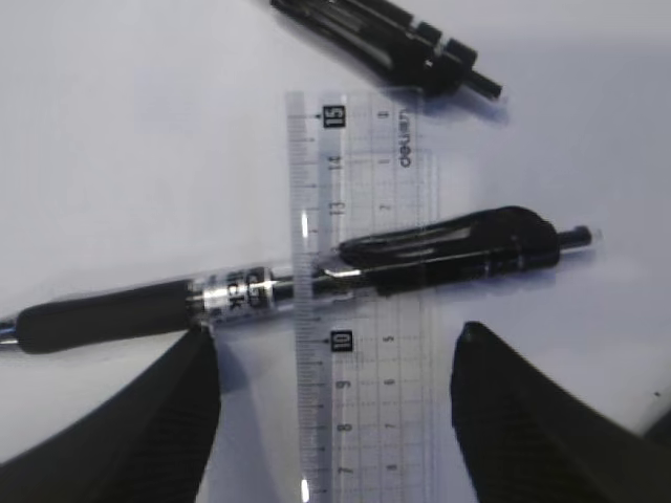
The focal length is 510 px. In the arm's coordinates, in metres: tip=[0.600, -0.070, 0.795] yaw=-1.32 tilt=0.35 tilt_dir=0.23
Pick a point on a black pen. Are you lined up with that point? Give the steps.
Black pen: pixel (316, 277)
Where the gripper would land: (331, 334)
Gap right in the picture: about -0.005 m
Gap up in the picture: about 0.015 m
Picture right, in the arm's axes = (cos(yaw), sin(yaw)) = (cos(-1.32), sin(-1.32)) = (0.248, -0.969)
Picture up, in the arm's axes = (-sin(yaw), cos(yaw)) = (0.969, 0.248)
Move = gap right * picture right + gap up * picture up = -0.005 * (0.248, -0.969) + 0.015 * (0.969, 0.248) = (0.013, 0.009) m
New position = tip + move = (0.600, -0.070) + (0.013, 0.009) = (0.613, -0.061) m
Distance to move = sqrt(0.013^2 + 0.009^2) = 0.016 m
Lined up (within 0.02 m)? 0.016 < 0.02, so yes
